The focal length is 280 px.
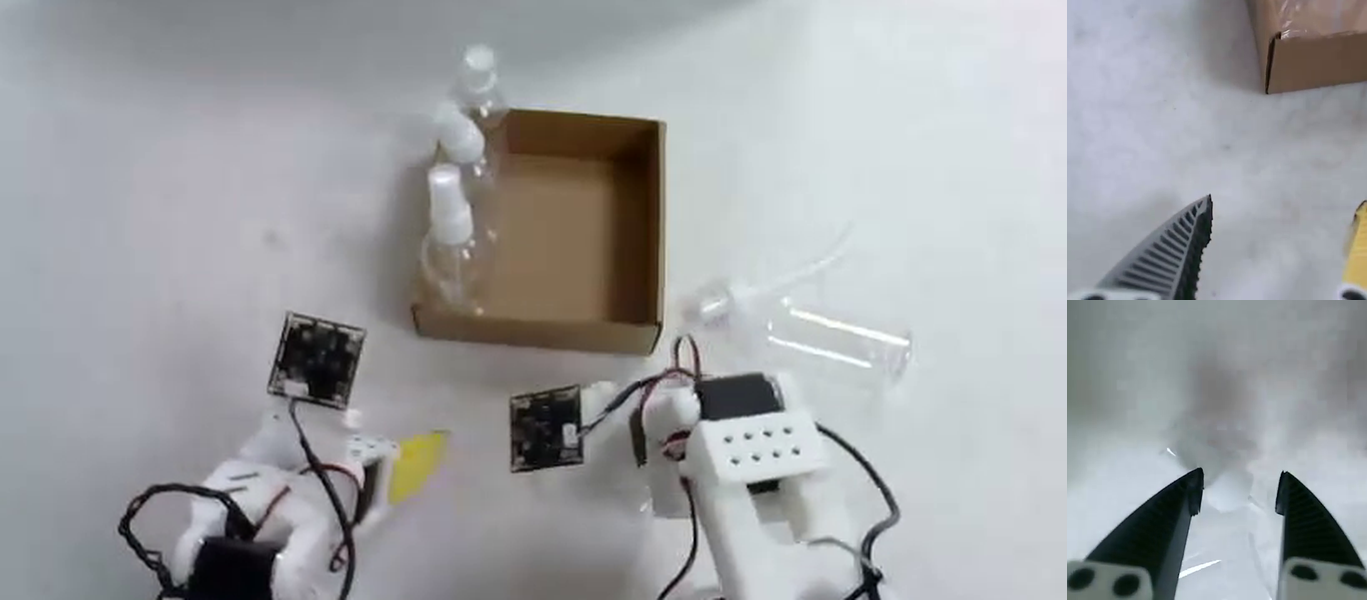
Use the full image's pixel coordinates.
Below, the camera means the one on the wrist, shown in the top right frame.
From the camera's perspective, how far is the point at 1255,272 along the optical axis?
0.139 metres

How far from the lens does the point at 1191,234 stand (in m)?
0.099

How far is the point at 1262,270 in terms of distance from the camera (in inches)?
5.49

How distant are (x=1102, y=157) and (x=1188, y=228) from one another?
3.40 inches

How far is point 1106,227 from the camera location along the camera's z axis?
15.4 cm

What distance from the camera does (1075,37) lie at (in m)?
0.191

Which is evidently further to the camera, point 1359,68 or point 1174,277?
point 1359,68

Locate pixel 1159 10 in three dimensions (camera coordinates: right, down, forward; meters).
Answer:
(-0.038, -0.092, 0.190)

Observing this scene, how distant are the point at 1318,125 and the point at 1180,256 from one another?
106 millimetres

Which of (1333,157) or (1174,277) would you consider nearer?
(1174,277)

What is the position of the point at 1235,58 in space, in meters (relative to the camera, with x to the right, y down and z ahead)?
(0.011, -0.056, 0.174)

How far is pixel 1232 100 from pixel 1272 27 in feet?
0.179

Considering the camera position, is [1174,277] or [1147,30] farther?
[1147,30]

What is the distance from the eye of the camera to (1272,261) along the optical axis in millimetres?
140

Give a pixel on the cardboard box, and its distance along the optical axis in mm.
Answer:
(1344, 58), 139 mm

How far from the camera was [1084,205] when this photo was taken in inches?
6.25

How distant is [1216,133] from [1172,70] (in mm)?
50

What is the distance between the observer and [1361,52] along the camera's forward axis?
0.442ft
